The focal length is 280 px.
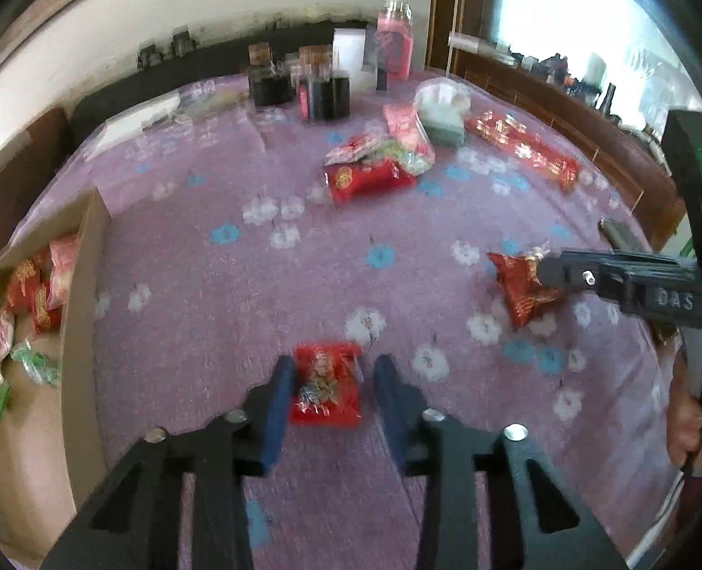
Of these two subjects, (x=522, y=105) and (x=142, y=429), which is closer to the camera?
(x=142, y=429)

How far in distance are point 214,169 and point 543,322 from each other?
0.30 meters

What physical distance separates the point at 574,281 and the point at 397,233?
11.9cm

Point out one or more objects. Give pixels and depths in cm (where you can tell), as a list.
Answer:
- purple flowered tablecloth (257, 284): 15.4 cm
- cardboard box (83, 275)
- small red candy packet (326, 383): 11.3 cm
- red snack packet (368, 180): 19.6 cm

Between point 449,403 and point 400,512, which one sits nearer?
point 400,512

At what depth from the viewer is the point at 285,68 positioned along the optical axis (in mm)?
312

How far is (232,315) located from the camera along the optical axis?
0.14 m

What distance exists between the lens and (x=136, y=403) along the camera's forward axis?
0.10m

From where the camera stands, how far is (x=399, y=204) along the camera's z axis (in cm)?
20.4

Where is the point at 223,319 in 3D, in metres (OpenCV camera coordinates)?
(-0.069, 0.018, 0.140)

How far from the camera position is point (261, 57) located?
31.7cm

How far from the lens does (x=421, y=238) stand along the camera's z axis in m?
0.18

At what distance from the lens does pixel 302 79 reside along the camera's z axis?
25.3cm

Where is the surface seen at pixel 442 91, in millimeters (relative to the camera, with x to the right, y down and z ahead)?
(118, -242, 275)

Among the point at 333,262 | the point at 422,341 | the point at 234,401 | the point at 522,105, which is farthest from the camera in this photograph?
the point at 522,105

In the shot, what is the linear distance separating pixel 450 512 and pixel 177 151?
1.253 ft

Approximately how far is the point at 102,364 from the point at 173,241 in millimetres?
102

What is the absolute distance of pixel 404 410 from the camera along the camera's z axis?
8.1cm
